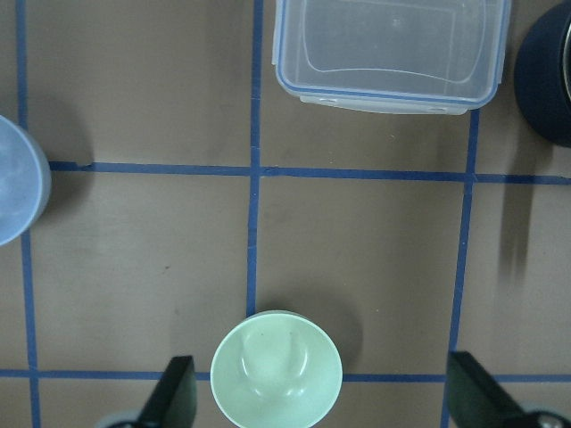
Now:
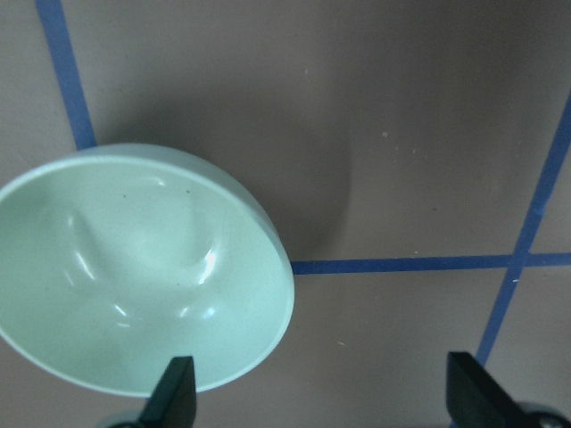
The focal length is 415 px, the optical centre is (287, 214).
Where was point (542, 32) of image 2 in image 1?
[435, 272]
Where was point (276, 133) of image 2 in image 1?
[331, 308]
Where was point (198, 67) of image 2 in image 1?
[302, 281]
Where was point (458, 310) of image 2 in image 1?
[423, 409]
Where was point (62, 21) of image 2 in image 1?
[254, 263]
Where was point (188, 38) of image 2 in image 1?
[300, 271]
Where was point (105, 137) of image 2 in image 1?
[259, 309]
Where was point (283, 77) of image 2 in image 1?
[335, 286]
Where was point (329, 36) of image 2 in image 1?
[353, 271]
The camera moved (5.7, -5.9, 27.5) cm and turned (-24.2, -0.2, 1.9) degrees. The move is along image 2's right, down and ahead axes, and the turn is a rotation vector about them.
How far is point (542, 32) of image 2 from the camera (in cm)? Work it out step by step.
Same point in image 1: (435, 272)
Lens distortion: small
Corrected for the turn = (435, 272) rotated by (24.2, 0.2, -1.9) degrees = (441, 88)
Shift in x = 441 - 542 = -101 px
Pixels from centre = 441 - 287 = 154 px
Depth = (focal length × move right - pixels from centre × move ahead) / shift = (415 × 5.7 - 154 × 27.5) / (-101) = (2365.5 - 4235) / (-101) = -1869.5 / (-101) = 18.5 cm
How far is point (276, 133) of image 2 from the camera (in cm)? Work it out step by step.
Same point in image 1: (331, 308)
Lens distortion: small
Corrected for the turn = (331, 308) rotated by (24.2, 0.2, -1.9) degrees = (332, 129)
Shift in x = 332 - 276 = 56 px
Pixels from centre = 332 - 287 = 45 px
Depth = (focal length × move right - pixels from centre × move ahead) / shift = (415 × 5.7 - 45 × 27.5) / 56 = (2365.5 - 1237.5) / 56 = 1128 / 56 = 20.1 cm
